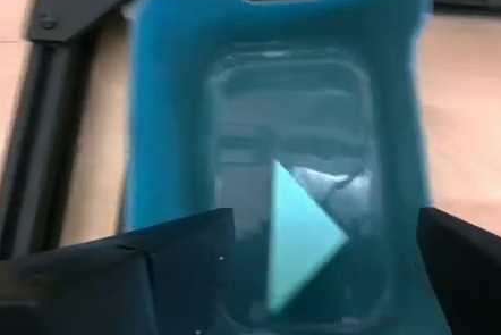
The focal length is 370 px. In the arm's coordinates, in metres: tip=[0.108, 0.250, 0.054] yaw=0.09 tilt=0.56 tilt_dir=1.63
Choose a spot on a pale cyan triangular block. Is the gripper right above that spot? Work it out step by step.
Pale cyan triangular block: at (307, 237)
Spot straight below the gripper: (314, 230)
Error right in the image ≈ -0.003 m
Error up in the image ≈ -0.004 m
Image right, in the arm's axes = (cos(yaw), sin(yaw)) = (cos(0.09), sin(0.09)) = (0.996, 0.090)
Image up, in the arm's axes = (-sin(yaw), cos(yaw)) = (-0.090, 0.996)
Move = error right * image right + error up * image up = -0.003 * (0.996, 0.090) + (-0.004) * (-0.090, 0.996) = (-0.003, -0.004) m
Target = tip + move = (0.108, 0.250) + (-0.003, -0.004) = (0.105, 0.246) m
Length of the move = sqrt((-0.003)^2 + (-0.004)^2) = 0.005 m
Lined up (within 0.02 m)? 0.005 < 0.02, so yes
